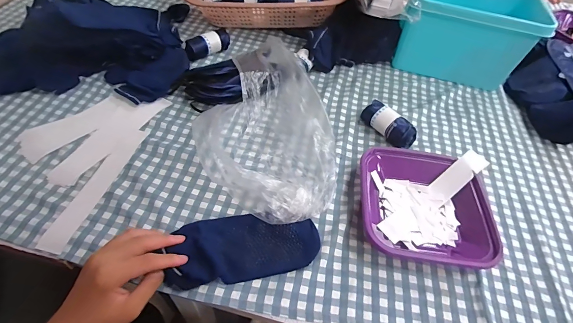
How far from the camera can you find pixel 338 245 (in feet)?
1.42

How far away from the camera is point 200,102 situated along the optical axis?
0.58 meters

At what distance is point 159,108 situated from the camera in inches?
22.20

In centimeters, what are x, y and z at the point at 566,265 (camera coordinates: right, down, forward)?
(39.8, 14.8, 45.0)

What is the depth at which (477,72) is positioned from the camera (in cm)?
68.9

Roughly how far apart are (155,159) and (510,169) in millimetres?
603

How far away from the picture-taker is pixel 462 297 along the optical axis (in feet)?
1.33

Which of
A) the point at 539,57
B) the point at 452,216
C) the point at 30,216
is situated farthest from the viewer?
the point at 539,57

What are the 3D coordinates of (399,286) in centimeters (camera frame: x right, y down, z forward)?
(14.5, 16.0, 40.6)

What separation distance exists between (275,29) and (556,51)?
0.63 meters

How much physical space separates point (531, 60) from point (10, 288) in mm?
1443

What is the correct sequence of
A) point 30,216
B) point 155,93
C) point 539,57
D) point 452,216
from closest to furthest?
point 30,216, point 452,216, point 155,93, point 539,57

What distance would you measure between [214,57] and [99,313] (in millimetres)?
522

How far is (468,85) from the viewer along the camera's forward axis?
0.71m

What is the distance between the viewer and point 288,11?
68.6cm

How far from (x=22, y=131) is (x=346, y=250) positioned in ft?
1.78

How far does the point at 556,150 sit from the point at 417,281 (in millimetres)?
432

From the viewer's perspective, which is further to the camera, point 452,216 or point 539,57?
point 539,57

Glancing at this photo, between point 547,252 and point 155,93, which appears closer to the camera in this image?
point 547,252

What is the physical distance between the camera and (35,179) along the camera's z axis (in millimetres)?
454

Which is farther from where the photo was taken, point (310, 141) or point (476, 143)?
point (476, 143)

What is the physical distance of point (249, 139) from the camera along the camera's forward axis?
541 millimetres

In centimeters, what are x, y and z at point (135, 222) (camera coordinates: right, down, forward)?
(-20.3, 8.2, 42.4)
